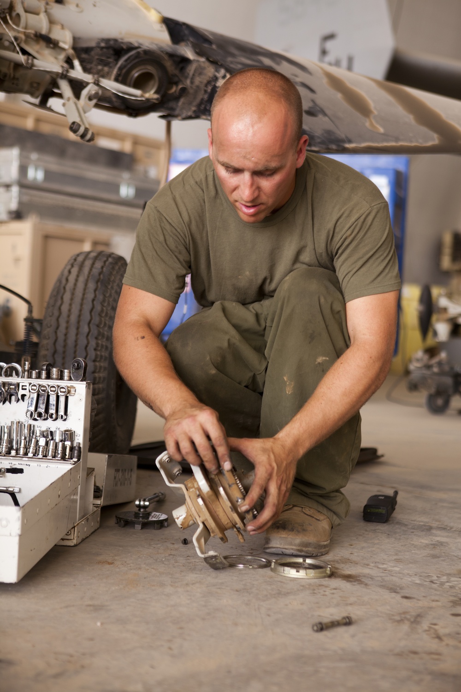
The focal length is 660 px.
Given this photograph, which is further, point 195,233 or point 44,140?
point 44,140

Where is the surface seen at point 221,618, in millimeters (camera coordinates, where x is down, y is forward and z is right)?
(393, 956, -14)

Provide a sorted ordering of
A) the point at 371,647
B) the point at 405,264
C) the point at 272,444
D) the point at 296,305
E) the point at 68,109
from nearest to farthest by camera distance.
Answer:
the point at 371,647
the point at 272,444
the point at 296,305
the point at 68,109
the point at 405,264

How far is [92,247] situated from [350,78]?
219 centimetres

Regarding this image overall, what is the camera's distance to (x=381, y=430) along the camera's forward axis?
326cm

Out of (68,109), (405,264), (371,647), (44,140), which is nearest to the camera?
(371,647)

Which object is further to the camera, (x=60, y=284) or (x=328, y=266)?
(x=60, y=284)

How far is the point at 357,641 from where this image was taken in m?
0.90

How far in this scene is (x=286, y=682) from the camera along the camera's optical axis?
0.78 metres

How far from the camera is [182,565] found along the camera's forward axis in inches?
46.9

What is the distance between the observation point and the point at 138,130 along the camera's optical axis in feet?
20.1

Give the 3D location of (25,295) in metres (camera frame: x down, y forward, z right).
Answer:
(-0.28, 3.66, -1.13)

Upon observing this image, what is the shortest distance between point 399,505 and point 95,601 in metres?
0.98

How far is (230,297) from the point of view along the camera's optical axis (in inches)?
60.5

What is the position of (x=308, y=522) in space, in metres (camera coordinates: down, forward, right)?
(0.34, 1.29, 0.15)

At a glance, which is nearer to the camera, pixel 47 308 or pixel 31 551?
pixel 31 551

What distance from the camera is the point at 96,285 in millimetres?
1900

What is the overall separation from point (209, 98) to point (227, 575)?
4.88ft

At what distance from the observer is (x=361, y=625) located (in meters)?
0.95

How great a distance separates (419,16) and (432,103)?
5.92m

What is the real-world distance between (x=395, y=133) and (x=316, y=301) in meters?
1.20

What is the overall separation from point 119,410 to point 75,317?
33cm

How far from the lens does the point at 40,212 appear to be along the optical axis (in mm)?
4008
